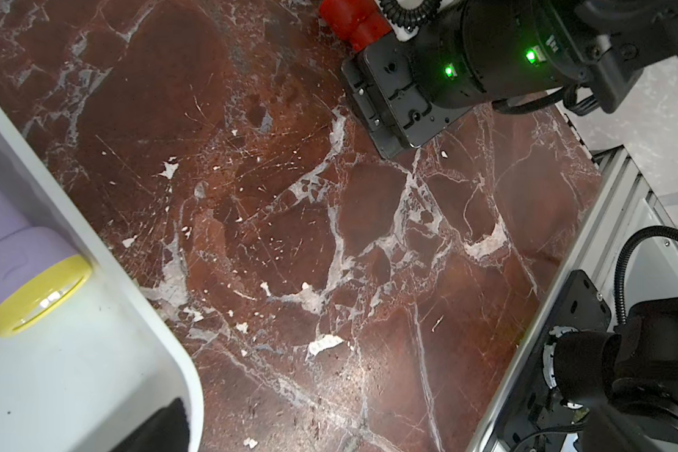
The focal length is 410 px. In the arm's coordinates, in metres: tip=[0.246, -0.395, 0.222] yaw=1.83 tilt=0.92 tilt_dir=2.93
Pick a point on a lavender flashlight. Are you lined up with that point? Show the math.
Lavender flashlight: pixel (18, 266)
Spot straight below the gripper: (218, 372)
Gap right in the picture ≈ -0.104 m
Gap up in the picture ≈ 0.049 m
Picture right, in the arm's axes = (cos(yaw), sin(yaw)) = (cos(1.83), sin(1.83)) = (-0.256, 0.967)
Picture up, in the arm's axes = (-sin(yaw), cos(yaw)) = (-0.967, -0.256)
Move = gap right × picture right + gap up × picture up = -0.104 × (-0.256, 0.967) + 0.049 × (-0.967, -0.256) = (-0.021, -0.113) m
Goal = tip + move = (0.246, -0.395) + (-0.021, -0.113) = (0.225, -0.508) m
Distance to move = √((-0.021)² + (-0.113)²) = 0.115 m
Lined up (within 0.02 m)? 0.115 ≥ 0.02, so no
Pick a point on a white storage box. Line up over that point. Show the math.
White storage box: pixel (58, 390)
Spot straight below the gripper: (218, 372)
Gap right in the picture ≈ -0.082 m
Gap up in the picture ≈ -0.006 m
Picture right, in the arm's axes = (cos(yaw), sin(yaw)) = (cos(1.83), sin(1.83)) = (-0.256, 0.967)
Picture up, in the arm's axes = (-sin(yaw), cos(yaw)) = (-0.967, -0.256)
Move = gap right × picture right + gap up × picture up = -0.082 × (-0.256, 0.967) + (-0.006) × (-0.967, -0.256) = (0.027, -0.078) m
Goal = tip + move = (0.246, -0.395) + (0.027, -0.078) = (0.273, -0.473) m
Distance to move = √(0.027² + (-0.078)²) = 0.083 m
Already lined up (within 0.02 m)? 0.083 ≥ 0.02, so no
